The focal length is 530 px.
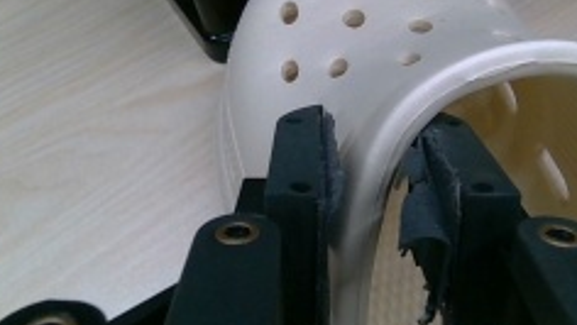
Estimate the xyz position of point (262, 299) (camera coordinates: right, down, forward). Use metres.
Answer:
(-0.003, 0.015, 0.061)

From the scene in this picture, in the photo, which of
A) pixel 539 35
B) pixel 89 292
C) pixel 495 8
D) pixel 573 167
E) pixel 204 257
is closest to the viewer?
pixel 204 257

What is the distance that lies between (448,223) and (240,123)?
0.291ft

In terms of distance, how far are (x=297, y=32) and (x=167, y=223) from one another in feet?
0.291

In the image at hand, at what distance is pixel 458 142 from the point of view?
0.088 metres

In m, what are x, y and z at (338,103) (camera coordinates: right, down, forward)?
(0.012, -0.013, 0.119)

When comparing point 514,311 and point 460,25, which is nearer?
point 514,311

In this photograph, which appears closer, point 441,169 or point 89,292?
point 441,169

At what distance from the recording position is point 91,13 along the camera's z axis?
270 millimetres

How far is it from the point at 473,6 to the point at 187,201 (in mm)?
123

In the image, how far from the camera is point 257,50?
0.160 meters

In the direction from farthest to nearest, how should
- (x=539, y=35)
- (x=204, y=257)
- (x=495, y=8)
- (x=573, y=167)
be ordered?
(x=539, y=35), (x=495, y=8), (x=573, y=167), (x=204, y=257)

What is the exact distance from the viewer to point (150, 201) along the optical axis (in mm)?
206

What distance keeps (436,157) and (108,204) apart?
0.505 ft

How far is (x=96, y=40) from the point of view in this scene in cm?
25.9

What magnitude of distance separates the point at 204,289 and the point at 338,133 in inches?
2.06

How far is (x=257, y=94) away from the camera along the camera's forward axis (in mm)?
151

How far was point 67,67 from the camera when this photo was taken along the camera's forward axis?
0.252 m

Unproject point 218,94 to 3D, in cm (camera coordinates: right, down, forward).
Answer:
(-3.0, -3.0, 22.9)

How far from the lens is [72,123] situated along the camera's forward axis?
0.763 ft

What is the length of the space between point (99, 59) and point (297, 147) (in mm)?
189

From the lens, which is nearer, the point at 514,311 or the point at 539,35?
the point at 514,311

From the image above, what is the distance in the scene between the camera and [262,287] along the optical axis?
6.2cm
